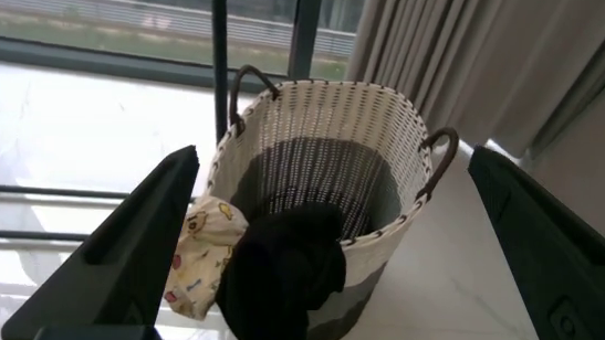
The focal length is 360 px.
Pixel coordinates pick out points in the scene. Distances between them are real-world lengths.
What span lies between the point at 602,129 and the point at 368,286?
3.302 ft

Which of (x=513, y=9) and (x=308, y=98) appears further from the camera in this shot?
(x=513, y=9)

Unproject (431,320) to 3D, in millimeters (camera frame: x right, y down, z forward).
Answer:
(318, 371, 878)

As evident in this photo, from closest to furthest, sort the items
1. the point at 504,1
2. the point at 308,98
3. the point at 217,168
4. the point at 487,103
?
1. the point at 217,168
2. the point at 308,98
3. the point at 504,1
4. the point at 487,103

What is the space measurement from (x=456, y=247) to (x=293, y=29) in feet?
3.17

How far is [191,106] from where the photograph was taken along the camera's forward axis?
1350mm

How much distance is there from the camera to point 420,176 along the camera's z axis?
0.59m

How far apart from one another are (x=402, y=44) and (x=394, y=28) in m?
0.06

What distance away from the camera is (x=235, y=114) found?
601 millimetres

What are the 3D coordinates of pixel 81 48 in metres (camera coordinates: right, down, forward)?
(-0.892, -0.493, 1.422)

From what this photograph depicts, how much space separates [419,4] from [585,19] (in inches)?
22.67

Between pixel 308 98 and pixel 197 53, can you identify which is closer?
pixel 308 98

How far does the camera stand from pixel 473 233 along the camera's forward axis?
110.6cm

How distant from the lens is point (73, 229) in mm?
906

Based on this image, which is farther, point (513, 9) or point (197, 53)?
point (197, 53)

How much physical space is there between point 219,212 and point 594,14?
4.496 feet

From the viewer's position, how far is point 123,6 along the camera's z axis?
132.4 cm

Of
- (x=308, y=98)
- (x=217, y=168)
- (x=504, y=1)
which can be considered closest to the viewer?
(x=217, y=168)

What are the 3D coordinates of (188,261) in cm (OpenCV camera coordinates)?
(-13.6, 10.9, 42.9)

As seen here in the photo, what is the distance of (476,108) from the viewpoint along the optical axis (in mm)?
1311

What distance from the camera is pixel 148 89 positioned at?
1.38 metres

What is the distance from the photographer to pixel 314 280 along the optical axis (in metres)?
0.40

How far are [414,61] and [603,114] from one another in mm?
622
